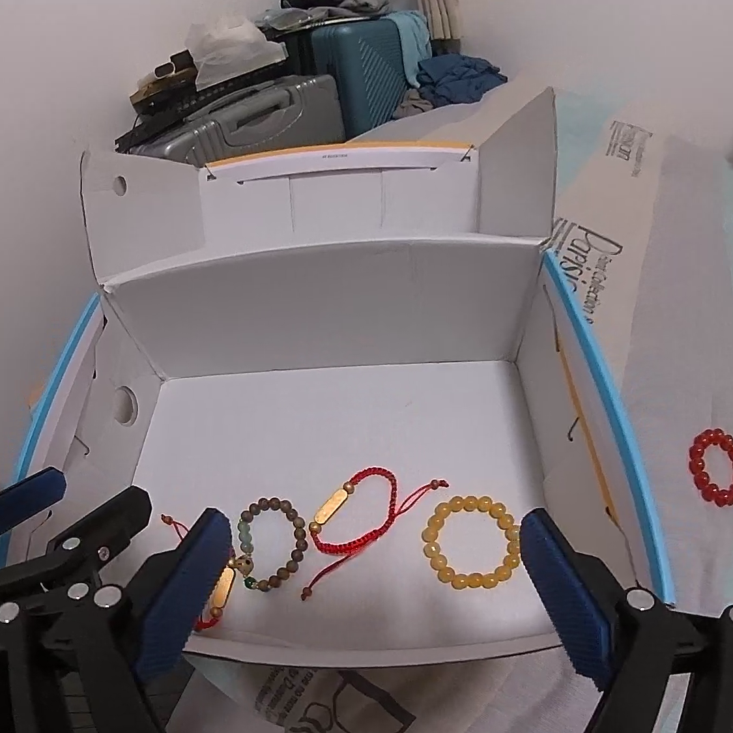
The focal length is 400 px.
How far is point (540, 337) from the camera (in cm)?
26.6
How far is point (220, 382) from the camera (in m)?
0.342
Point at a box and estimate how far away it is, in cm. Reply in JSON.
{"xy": [294, 320], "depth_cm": 29.6}
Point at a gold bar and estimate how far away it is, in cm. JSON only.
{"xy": [337, 496], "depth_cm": 27.3}
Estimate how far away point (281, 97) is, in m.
0.591
